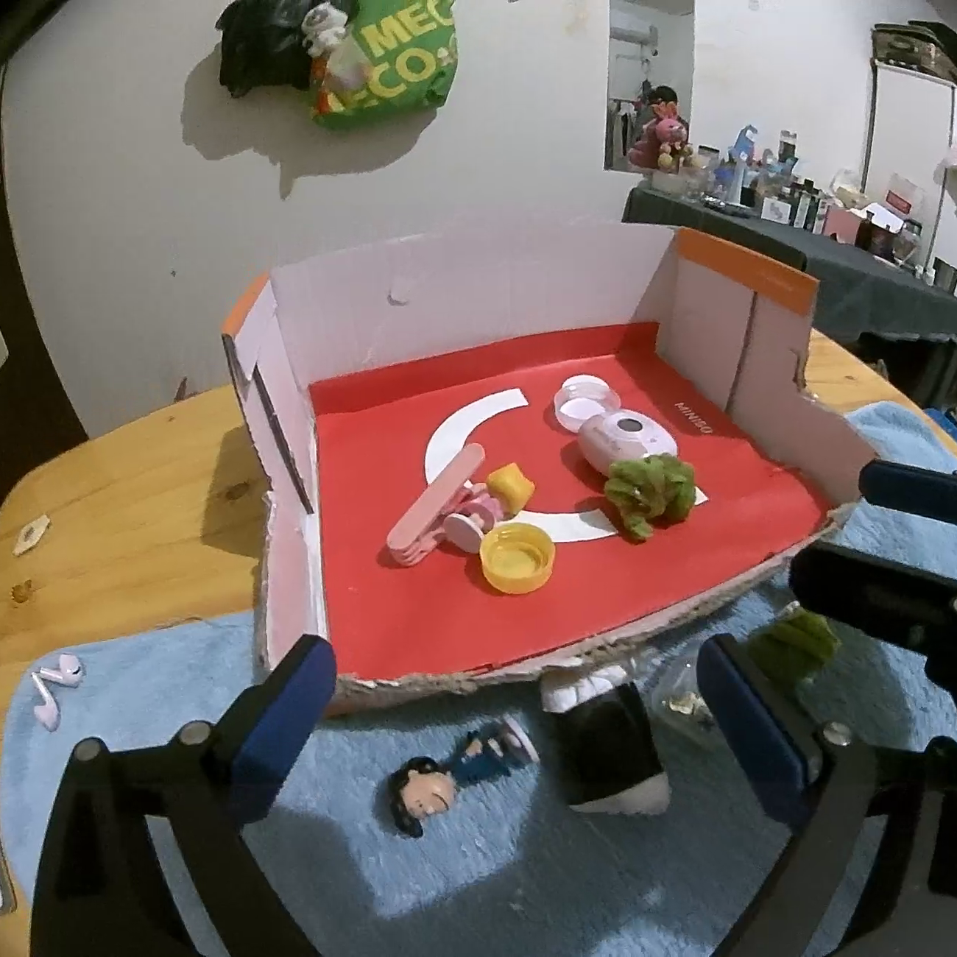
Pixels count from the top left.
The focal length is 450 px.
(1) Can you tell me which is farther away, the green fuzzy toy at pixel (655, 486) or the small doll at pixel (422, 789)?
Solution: The green fuzzy toy, I'd say.
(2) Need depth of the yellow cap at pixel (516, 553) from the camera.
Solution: Depth: 0.187 m.
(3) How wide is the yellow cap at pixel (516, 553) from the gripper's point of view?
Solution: Approximately 0.030 m.
